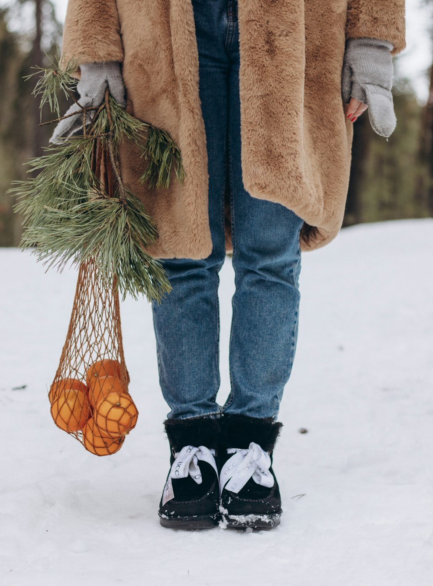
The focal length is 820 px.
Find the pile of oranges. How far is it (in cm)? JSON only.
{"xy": [95, 407], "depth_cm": 149.7}
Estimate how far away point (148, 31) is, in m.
1.518
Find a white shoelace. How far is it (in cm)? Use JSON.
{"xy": [188, 467], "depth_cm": 156.0}
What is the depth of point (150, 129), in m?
1.539
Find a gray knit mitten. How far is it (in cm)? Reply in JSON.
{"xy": [371, 80], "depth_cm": 152.4}
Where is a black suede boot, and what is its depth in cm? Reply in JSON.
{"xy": [192, 475], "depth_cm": 155.6}
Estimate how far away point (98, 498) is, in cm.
162.0
